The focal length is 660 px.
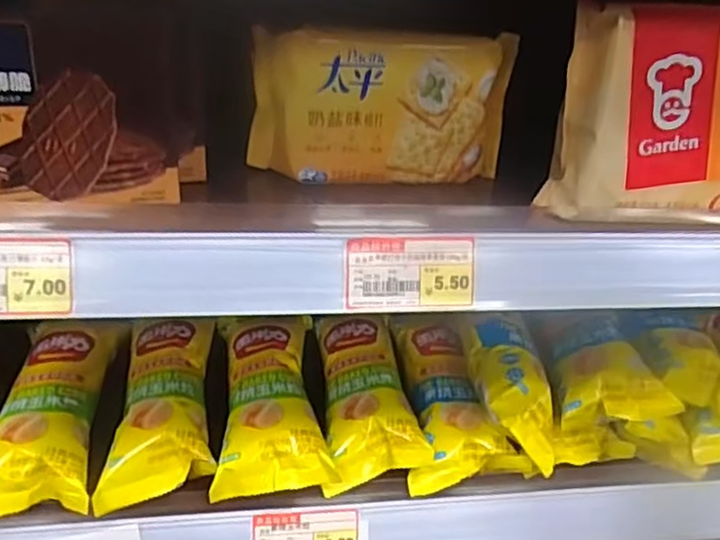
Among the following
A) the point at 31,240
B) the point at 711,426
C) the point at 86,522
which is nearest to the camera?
the point at 31,240

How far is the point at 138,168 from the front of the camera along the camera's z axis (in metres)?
0.353

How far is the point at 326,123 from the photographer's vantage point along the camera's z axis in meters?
0.398

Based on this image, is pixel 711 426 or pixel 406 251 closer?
pixel 406 251

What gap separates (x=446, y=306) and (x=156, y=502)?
0.228m

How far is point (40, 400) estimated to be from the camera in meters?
0.441

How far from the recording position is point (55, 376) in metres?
0.471

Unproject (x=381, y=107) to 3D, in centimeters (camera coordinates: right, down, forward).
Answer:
(1.3, -9.8, 39.9)

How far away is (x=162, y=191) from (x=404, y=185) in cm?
15.5

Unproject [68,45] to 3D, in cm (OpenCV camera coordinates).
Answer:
(-24.9, -19.3, 56.8)

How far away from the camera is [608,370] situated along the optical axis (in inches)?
17.96

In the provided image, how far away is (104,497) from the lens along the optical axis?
0.419 meters

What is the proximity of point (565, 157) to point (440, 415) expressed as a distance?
198 mm

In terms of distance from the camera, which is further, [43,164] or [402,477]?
[402,477]

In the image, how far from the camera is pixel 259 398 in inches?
18.11

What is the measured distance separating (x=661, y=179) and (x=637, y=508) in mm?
253

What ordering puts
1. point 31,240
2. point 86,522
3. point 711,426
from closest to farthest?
point 31,240 < point 86,522 < point 711,426

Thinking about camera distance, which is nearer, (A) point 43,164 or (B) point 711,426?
(A) point 43,164

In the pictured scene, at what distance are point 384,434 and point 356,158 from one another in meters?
0.186

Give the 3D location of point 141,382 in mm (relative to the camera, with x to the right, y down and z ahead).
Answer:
(-155, 80, 473)

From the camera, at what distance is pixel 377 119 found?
402 millimetres

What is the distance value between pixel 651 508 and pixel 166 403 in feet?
1.176

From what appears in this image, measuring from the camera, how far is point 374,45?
382 mm
